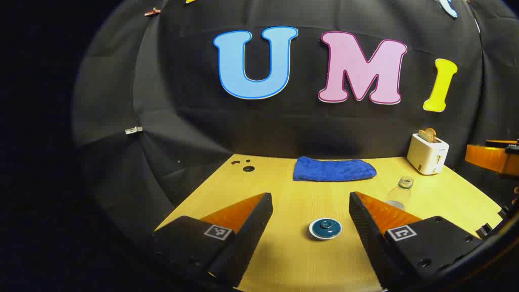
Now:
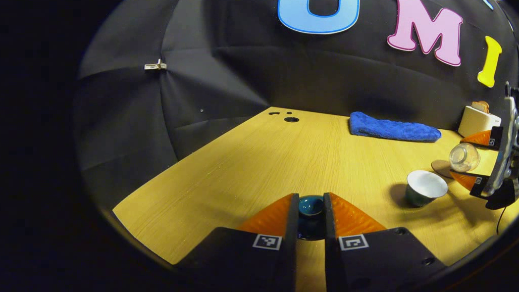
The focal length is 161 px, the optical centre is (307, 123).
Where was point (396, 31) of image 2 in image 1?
[326, 84]
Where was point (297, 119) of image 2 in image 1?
[253, 168]
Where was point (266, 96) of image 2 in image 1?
[227, 146]
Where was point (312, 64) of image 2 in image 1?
[257, 122]
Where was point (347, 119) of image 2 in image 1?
[294, 163]
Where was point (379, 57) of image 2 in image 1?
[314, 112]
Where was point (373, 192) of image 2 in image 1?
[295, 231]
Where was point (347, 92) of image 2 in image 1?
[290, 141]
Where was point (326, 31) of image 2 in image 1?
[262, 95]
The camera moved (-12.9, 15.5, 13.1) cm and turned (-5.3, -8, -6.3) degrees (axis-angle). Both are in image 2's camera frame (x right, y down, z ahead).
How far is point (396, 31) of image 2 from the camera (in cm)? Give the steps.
In image 1: (326, 84)
Lens distortion: too large to triangulate
Depth ~ 41.1 cm
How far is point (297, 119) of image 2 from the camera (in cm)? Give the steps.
In image 1: (253, 168)
Lens distortion: too large to triangulate
Depth ~ 58.8 cm
